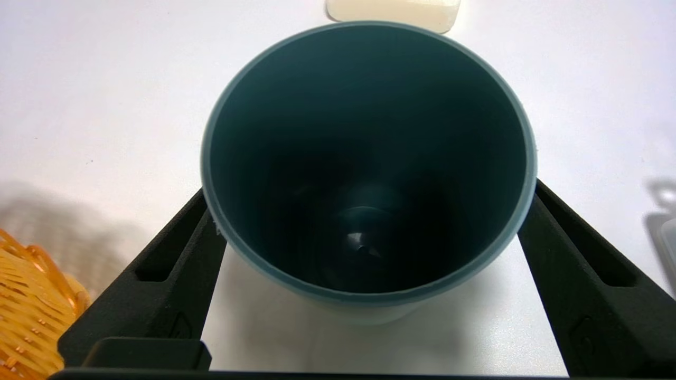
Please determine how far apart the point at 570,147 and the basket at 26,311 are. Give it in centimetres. 29.0 cm.
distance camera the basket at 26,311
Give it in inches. 6.1 in.
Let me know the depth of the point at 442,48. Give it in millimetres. 87 mm.
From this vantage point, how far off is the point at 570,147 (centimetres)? 19.6 cm.
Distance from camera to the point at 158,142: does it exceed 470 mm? No.
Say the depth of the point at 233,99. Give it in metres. 0.084 m.
